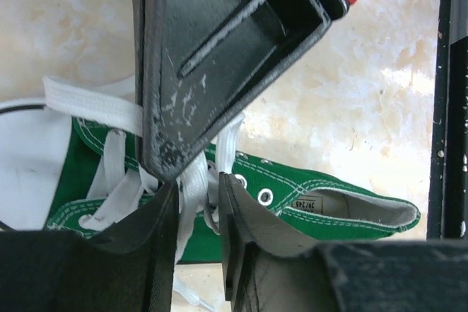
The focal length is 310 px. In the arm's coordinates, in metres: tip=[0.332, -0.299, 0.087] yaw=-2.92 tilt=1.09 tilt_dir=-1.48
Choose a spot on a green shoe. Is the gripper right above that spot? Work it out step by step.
Green shoe: pixel (37, 174)
Where the gripper would land: (202, 181)
Error right in the image ≈ -0.079 m
Error up in the image ≈ 0.003 m
Image right, in the arm's axes = (cos(yaw), sin(yaw)) = (cos(-2.92), sin(-2.92)) = (-0.976, -0.220)
Image up, in the arm's axes = (-sin(yaw), cos(yaw)) = (0.220, -0.976)
Move = error right · image right + error up · image up = -0.079 · (-0.976, -0.220) + 0.003 · (0.220, -0.976) = (0.078, 0.014) m
Goal = tip + move = (0.332, -0.299) + (0.078, 0.014) = (0.410, -0.285) m
Distance to move = √(0.078² + 0.014²) = 0.079 m
Lined up (within 0.02 m)? 0.079 ≥ 0.02, so no
